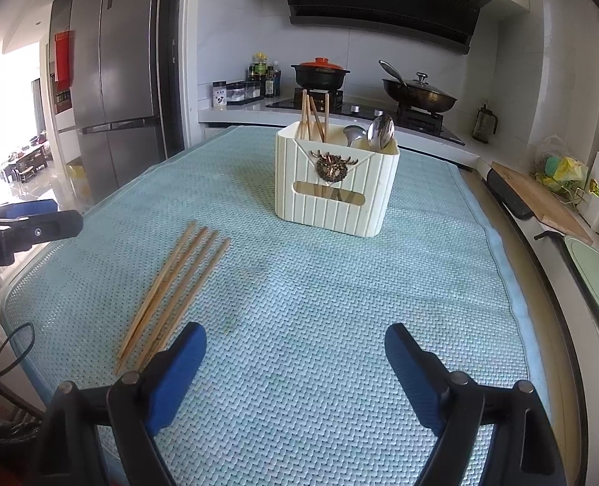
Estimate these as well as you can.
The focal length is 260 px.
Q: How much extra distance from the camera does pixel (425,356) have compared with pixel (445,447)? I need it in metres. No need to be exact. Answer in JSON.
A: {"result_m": 0.04}
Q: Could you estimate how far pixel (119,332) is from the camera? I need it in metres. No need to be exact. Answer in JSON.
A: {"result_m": 0.20}
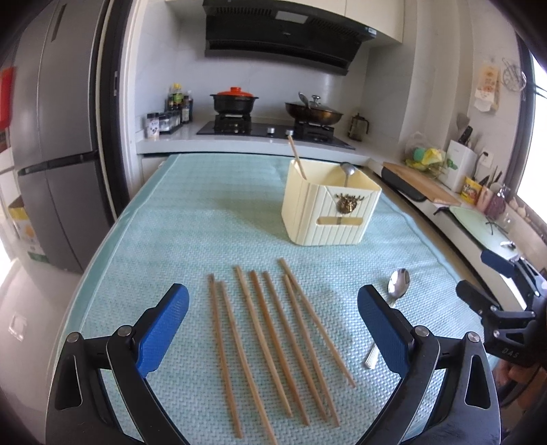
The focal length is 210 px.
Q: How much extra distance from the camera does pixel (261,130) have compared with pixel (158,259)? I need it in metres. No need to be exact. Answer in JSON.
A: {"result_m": 0.64}
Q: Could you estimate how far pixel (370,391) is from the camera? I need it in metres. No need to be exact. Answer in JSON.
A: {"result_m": 0.17}
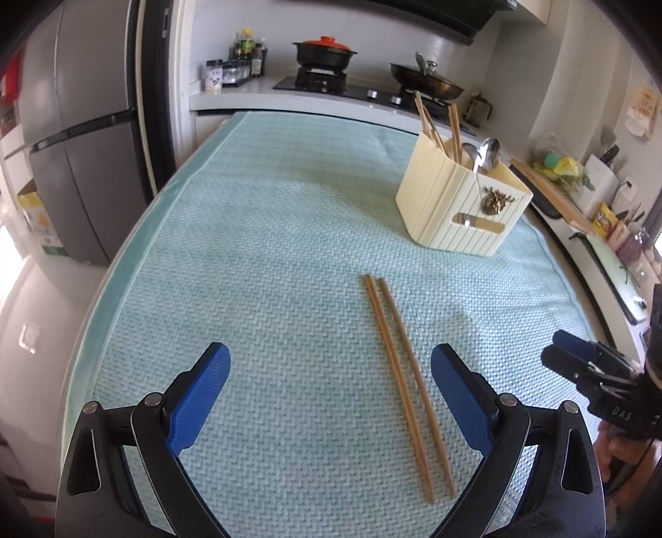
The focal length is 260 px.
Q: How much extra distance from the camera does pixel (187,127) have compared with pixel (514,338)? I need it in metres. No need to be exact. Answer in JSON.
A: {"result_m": 0.35}
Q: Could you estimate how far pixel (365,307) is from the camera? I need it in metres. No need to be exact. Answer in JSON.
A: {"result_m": 0.24}
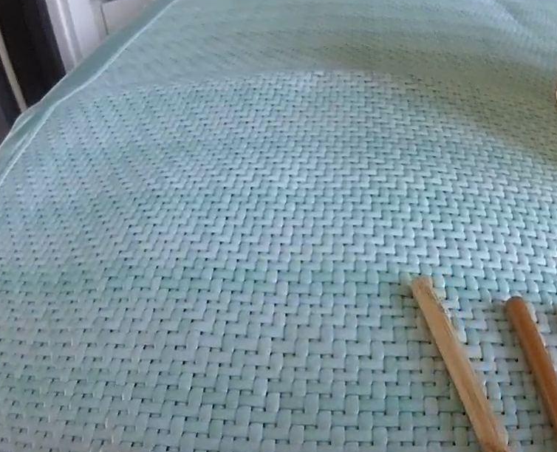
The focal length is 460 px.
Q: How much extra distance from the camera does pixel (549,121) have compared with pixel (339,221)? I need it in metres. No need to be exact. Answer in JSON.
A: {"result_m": 0.05}
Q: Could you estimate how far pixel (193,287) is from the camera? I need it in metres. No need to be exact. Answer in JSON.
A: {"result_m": 0.16}
